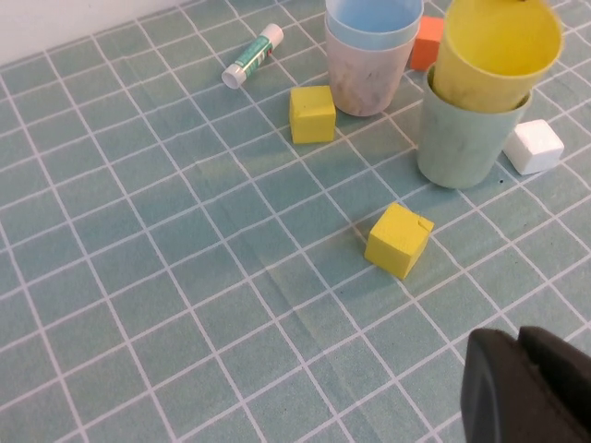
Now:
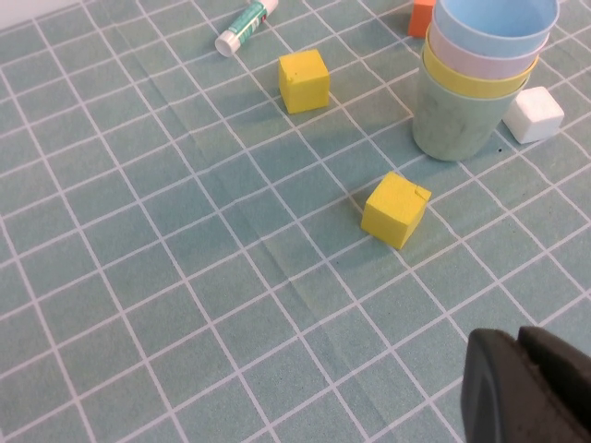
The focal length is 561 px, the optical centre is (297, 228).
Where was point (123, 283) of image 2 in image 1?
[129, 312]
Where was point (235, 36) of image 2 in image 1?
[242, 69]
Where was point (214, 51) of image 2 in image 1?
[221, 83]
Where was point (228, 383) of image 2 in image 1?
[232, 413]
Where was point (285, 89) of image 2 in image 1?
[293, 122]
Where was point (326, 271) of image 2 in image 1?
[330, 301]
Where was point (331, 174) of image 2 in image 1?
[334, 204]
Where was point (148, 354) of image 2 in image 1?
[153, 384]
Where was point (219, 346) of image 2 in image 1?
[223, 376]
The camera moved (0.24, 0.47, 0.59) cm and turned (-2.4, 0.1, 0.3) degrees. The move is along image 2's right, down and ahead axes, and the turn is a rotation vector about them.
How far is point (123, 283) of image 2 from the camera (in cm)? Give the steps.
Same point in image 1: (129, 312)
Lens distortion: small
Without the rotation = (129, 312) rotated by (2.4, -0.1, -0.3) degrees = (129, 289)
Parallax in x = 129 − 123 = 6 px, too small to triangulate
Depth by eye ≈ 40.2 cm
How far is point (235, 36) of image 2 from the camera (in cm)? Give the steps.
Same point in image 1: (242, 69)
Lens distortion: small
Without the rotation = (242, 69) rotated by (2.4, -0.1, -0.3) degrees = (239, 44)
Parallax in y = 44 − 36 = 8 px, too small to triangulate
Depth by eye ≈ 51.2 cm
